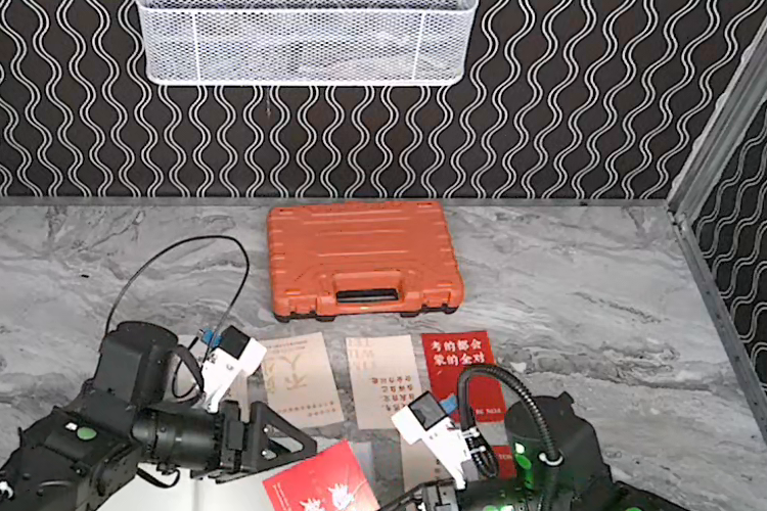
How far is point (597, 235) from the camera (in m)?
1.193
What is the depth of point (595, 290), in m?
1.125
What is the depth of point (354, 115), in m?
1.159
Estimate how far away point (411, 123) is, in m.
1.167
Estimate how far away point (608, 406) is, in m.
1.010
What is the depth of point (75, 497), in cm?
57.9
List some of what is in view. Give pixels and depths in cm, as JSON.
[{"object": "orange plastic tool case", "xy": [343, 262], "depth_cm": 110.4}]
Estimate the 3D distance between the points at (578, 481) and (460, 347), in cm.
45.7
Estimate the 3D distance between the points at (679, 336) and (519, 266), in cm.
23.9
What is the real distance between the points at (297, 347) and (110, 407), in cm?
43.2
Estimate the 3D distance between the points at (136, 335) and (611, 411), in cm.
66.6
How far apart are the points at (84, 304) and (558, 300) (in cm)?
69.4
